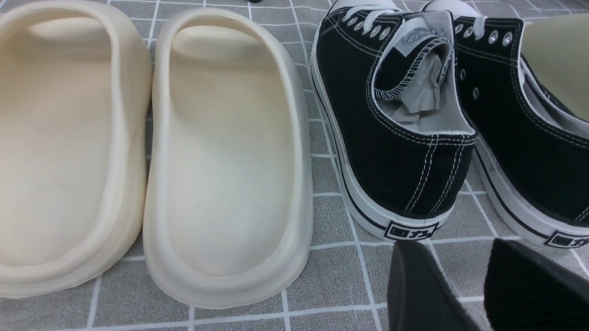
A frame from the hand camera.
The range from the camera to point [14, 247] is 210 mm.
The range from the camera to point [382, 199] is 238 mm.
Point [213, 291] lies at roughly 190 mm from the camera.
The z-distance from the camera to point [570, 260] is 255 mm.
The range from the camera to point [500, 179] is 278 mm.
